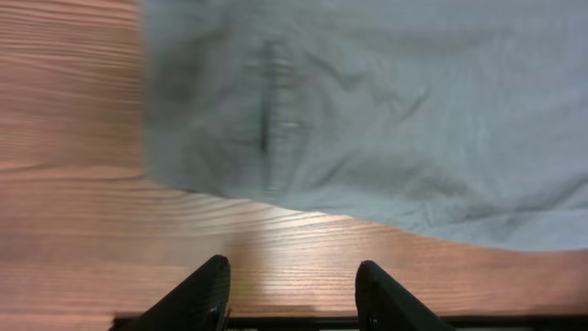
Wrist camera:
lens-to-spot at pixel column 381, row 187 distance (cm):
31
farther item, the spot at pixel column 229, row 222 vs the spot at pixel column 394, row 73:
spot at pixel column 229, row 222
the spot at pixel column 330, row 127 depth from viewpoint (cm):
28
